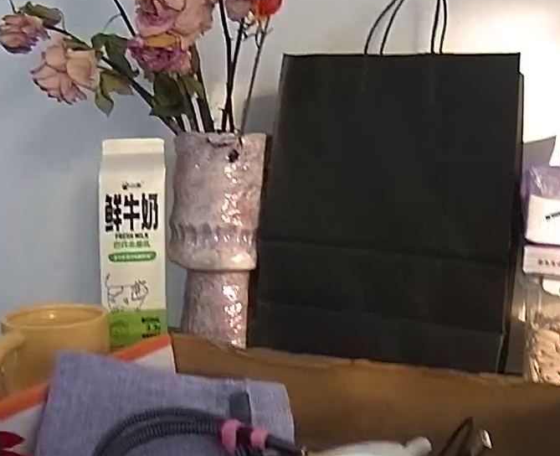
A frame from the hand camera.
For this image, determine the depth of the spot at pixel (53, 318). Approx. 0.534 metres
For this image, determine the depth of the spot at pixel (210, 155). Approx. 0.655 metres
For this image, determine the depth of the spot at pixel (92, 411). Approx. 0.322 metres
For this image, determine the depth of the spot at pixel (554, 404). Approx. 0.358 metres
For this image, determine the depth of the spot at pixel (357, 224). Approx. 0.606 metres
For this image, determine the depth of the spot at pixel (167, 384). Approx. 0.357 metres
